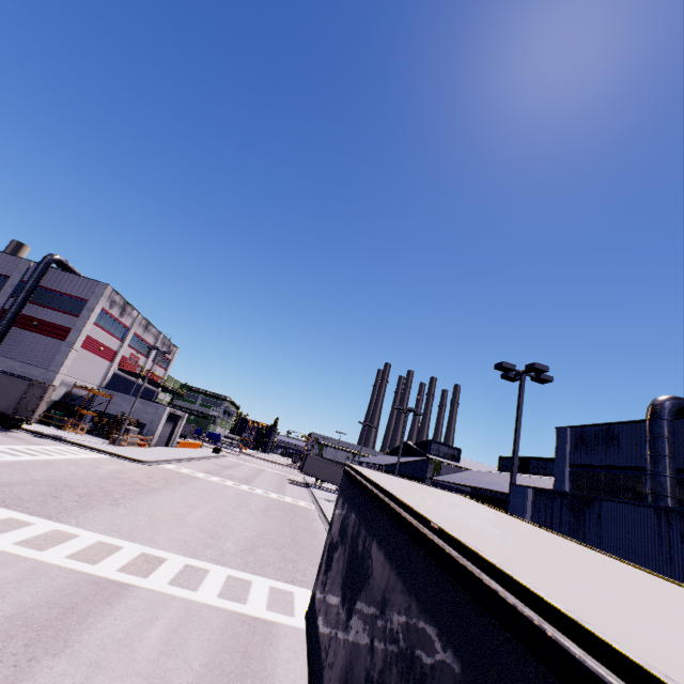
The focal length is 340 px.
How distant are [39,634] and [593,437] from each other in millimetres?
24597

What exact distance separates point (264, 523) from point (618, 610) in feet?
69.1

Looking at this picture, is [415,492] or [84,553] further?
[84,553]

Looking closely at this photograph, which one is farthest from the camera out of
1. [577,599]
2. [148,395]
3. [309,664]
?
[148,395]

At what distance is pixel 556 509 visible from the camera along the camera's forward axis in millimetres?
11133

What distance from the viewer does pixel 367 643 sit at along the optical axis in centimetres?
318

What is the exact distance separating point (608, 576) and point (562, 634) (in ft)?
5.86

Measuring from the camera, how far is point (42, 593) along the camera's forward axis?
7352mm

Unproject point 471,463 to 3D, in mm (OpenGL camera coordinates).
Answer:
(20242, -18909, -53312)

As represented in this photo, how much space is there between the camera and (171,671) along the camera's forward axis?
6176 mm

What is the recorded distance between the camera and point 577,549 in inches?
147

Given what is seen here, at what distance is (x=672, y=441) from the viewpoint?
15.3 metres

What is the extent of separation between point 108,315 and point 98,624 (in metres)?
39.0

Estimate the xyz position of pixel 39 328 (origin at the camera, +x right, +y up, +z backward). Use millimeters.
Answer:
(-30260, 1334, -34156)

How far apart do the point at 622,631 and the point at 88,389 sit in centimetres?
4741

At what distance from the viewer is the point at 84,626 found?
6.70 m

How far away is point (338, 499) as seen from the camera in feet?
22.3

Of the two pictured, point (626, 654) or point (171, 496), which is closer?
point (626, 654)

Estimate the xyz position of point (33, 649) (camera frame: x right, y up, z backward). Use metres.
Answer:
(-5.22, -5.20, -5.79)

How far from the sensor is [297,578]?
12523 mm

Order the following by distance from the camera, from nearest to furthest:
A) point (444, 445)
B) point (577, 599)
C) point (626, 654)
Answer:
point (626, 654) → point (577, 599) → point (444, 445)

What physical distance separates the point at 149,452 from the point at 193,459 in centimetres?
900

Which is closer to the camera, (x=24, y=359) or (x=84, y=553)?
(x=84, y=553)
